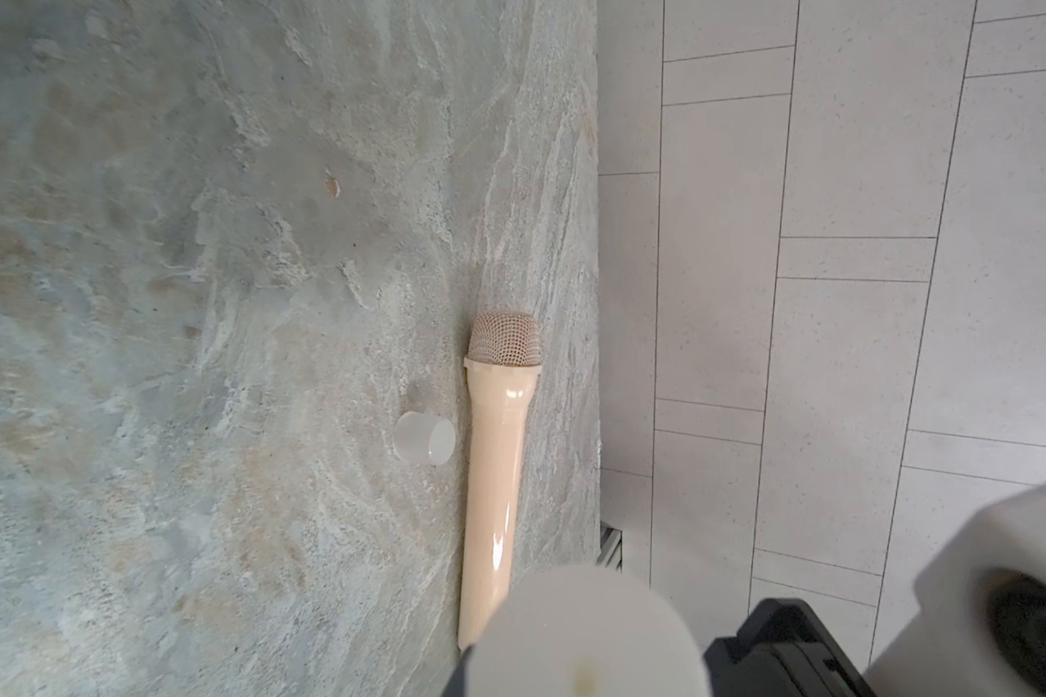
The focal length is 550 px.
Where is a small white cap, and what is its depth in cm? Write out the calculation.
Location: (424, 439)
Opposite edges: (393, 434), (456, 443)
Apparent size = √((456 − 393)² + (443 − 434)²) = 64 px
True size ≈ 3.5 cm
Distance = focal length × true size / apparent size = 550 × 3.5 / 64 = 30.1 cm
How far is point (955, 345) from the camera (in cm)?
50.9
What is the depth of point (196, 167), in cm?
19.3
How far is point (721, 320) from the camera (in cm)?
59.3
